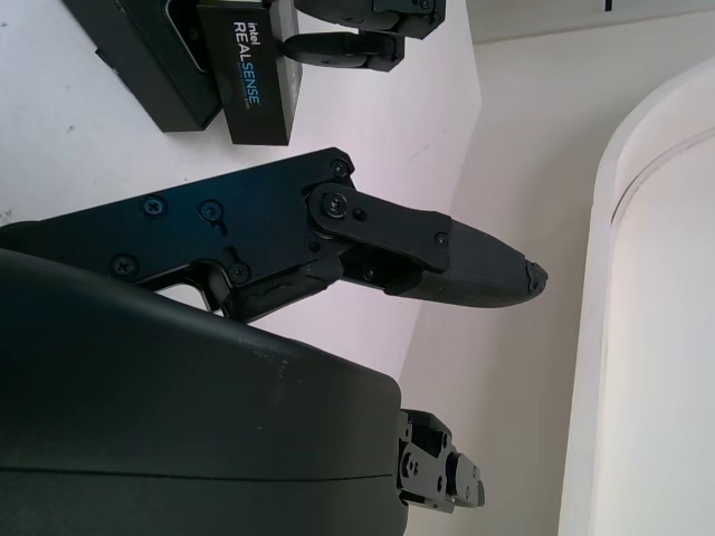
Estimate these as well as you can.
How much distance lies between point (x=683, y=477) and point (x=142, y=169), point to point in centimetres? 65.7 cm
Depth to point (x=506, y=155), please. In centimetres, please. 87.7 cm
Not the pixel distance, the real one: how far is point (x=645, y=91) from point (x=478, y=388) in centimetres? 66.5 cm
